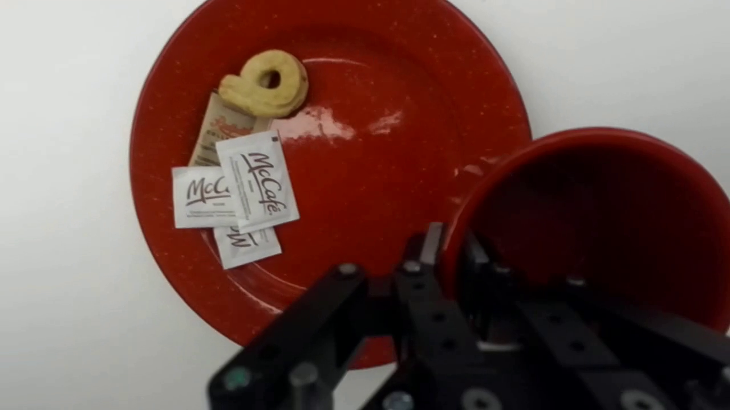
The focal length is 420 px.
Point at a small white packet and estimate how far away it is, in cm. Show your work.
Location: (249, 154)
Edges: (246, 136), (269, 227)
Size in the image = √((269 - 246)² + (227 - 136)²) = 94 px
Physical size ≈ 6.6 cm
Depth = focal length × physical size / size in the image = 420 × 6.6 / 94 = 29.5 cm
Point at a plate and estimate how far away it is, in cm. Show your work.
Location: (412, 114)
Edges: (138, 217), (488, 42)
Size in the image = √((488 - 138)² + (217 - 42)²) = 391 px
Physical size ≈ 25.8 cm
Depth = focal length × physical size / size in the image = 420 × 25.8 / 391 = 27.7 cm
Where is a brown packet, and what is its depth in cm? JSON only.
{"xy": [229, 124], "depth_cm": 28.8}
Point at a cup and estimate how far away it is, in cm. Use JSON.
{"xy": [599, 208], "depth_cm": 20.9}
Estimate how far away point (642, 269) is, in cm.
19.0
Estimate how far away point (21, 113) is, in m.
0.310
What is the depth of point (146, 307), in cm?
33.0
